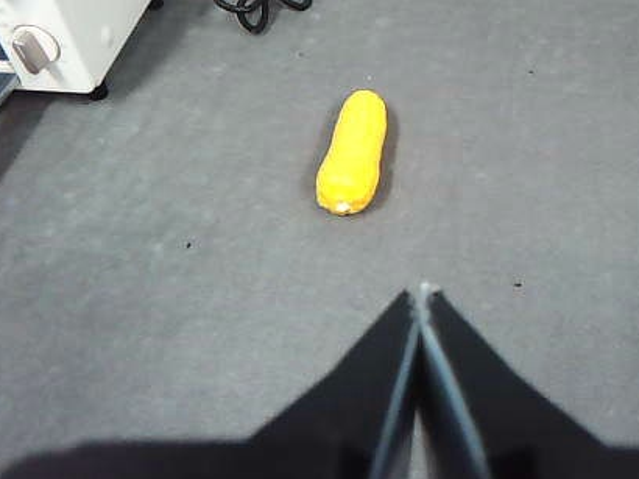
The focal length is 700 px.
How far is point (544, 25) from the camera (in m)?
0.712
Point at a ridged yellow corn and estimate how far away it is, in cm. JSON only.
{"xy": [351, 152], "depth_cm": 53.9}
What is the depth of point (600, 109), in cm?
62.8
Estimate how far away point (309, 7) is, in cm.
73.1
